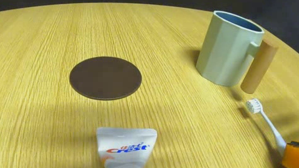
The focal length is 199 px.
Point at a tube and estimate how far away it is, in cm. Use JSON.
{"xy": [124, 166], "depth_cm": 13.8}
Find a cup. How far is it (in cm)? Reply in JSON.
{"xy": [227, 47], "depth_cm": 21.6}
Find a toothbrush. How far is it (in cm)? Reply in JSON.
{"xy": [267, 123], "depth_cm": 19.2}
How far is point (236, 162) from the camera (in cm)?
16.9
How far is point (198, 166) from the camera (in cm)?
16.6
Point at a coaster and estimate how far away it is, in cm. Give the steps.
Position in the image: (105, 78)
Endpoints: (69, 78), (141, 78)
Apparent span = 141 - 69 = 72 px
Real span ~ 9.0 cm
Distance from the camera = focal length * real span / apparent span = 199 * 9.0 / 72 = 24.9 cm
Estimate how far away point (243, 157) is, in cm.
17.4
